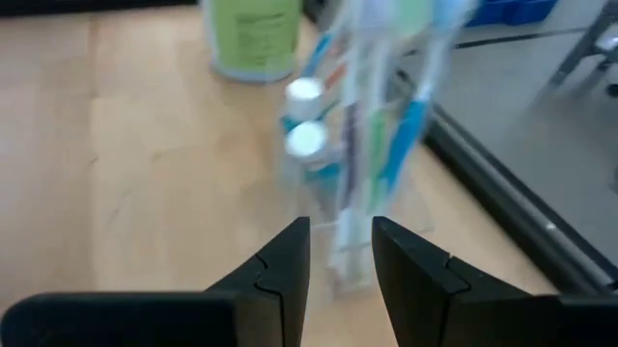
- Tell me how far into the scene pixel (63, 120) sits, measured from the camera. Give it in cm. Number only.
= 30
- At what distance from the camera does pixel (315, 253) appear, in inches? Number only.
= 9
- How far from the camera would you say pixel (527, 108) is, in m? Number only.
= 1.90
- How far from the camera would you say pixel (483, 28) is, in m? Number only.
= 2.63
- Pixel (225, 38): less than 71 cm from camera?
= yes
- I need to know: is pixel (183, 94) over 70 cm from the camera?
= no
